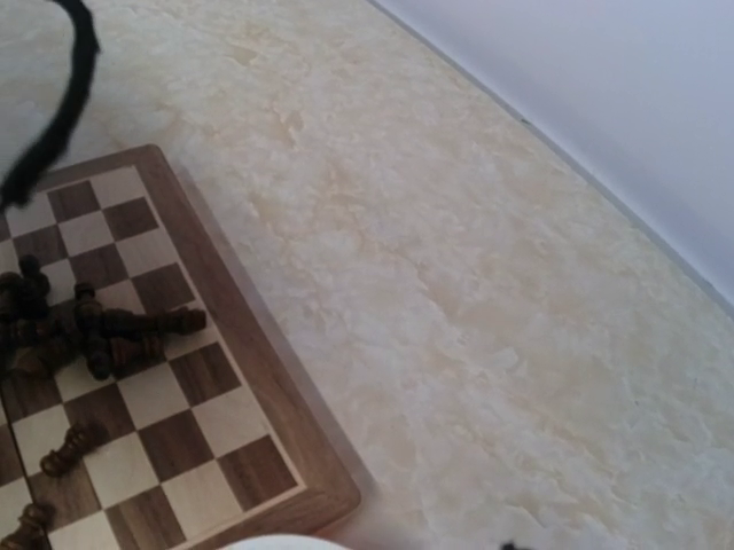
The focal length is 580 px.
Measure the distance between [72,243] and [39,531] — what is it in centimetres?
17.4

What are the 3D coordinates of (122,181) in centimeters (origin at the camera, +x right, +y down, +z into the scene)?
(-16.2, -6.4, 37.7)

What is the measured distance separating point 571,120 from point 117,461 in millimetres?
489

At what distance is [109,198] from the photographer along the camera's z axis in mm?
366

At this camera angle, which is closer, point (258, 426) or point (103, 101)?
point (258, 426)

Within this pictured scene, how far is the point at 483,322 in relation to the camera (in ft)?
1.275

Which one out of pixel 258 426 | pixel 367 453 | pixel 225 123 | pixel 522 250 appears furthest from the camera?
pixel 225 123

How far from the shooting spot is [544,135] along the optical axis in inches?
22.41

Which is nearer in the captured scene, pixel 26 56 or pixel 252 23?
pixel 26 56

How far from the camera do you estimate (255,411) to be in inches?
11.66

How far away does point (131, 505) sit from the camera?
25.4 centimetres

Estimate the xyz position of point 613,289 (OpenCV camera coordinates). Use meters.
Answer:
(0.194, 0.011, 0.430)

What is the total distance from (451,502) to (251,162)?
28.7 centimetres

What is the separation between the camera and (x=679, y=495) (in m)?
0.331

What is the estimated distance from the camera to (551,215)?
46.8cm

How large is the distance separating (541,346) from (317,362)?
153 mm

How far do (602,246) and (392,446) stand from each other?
0.254m

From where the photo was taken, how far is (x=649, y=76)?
457 millimetres

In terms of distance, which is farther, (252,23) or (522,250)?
(252,23)

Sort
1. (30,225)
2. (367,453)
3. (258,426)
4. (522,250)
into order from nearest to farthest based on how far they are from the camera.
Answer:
1. (258,426)
2. (367,453)
3. (30,225)
4. (522,250)

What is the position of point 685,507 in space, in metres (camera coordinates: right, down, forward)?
(0.204, 0.146, 0.327)

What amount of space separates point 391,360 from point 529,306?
114 mm

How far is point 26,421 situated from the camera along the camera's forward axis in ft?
0.877
